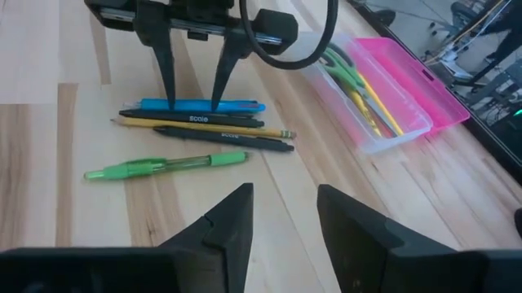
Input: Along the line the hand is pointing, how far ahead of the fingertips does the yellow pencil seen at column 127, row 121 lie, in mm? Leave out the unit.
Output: 140
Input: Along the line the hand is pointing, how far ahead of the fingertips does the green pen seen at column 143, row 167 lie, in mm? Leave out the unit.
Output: 101
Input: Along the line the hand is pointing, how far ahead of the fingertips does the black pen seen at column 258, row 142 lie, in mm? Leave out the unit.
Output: 167
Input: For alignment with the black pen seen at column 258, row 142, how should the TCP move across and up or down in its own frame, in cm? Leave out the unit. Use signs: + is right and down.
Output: [-1.4, 3.6]
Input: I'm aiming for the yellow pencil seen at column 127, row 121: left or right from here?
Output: left
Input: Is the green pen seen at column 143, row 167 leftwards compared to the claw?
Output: Yes.
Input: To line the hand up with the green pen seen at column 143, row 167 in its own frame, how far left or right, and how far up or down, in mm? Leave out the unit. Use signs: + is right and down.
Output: [-107, 34]
